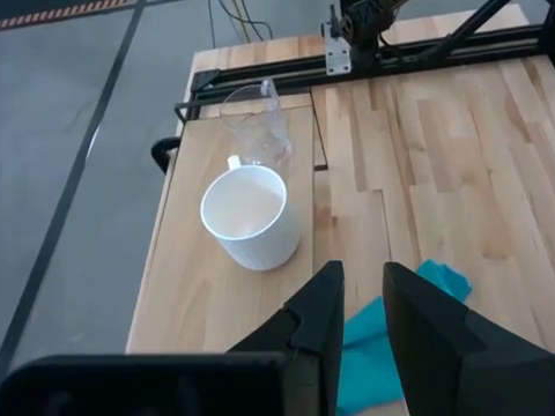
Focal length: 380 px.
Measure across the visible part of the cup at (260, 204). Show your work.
Actual span ≈ 9.0 cm
Endpoints: (228, 252), (280, 177)
Span in the image = √((280 − 228)² + (252 − 177)²) = 91 px
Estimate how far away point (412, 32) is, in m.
0.830
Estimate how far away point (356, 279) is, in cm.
56.3
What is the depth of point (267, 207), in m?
0.431
